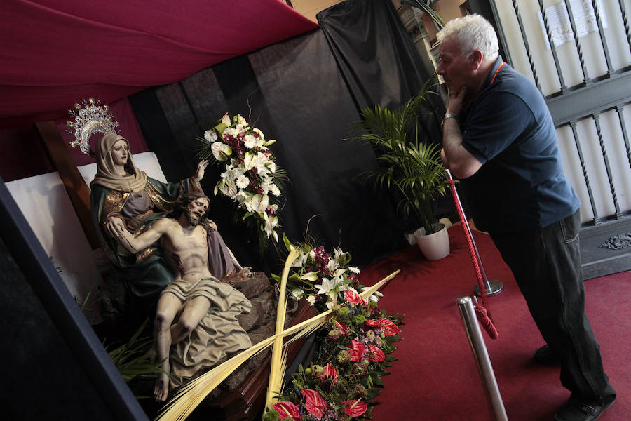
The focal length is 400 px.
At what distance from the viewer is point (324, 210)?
15.3ft

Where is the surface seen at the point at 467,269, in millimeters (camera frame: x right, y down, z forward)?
(1430, 556, 3736)

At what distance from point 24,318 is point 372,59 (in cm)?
480

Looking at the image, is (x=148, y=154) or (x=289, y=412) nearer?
(x=289, y=412)

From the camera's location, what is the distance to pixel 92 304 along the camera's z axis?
9.62 ft

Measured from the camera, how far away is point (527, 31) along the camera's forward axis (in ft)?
9.27

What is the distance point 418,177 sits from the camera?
13.2 feet

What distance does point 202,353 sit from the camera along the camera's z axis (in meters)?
2.25

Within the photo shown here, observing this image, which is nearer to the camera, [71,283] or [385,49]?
[71,283]

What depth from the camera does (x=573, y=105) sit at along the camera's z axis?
9.15 ft

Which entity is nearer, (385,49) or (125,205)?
(125,205)

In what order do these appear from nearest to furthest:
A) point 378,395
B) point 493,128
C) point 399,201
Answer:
1. point 493,128
2. point 378,395
3. point 399,201

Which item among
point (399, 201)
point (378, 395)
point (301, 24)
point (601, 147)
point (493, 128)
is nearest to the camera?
point (493, 128)

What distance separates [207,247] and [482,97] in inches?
79.9

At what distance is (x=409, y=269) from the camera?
4191mm

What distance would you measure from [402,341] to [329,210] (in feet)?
6.84

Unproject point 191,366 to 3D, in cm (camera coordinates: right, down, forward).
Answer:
(-69, 86, 220)

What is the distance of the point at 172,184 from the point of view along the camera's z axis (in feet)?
11.1

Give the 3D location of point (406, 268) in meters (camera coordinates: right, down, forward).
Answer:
(0.97, 0.62, 4.24)

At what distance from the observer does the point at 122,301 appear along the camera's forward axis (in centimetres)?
285

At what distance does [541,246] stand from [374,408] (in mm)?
1268

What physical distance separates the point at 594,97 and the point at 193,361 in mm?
3100

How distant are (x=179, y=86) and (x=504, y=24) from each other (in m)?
3.15
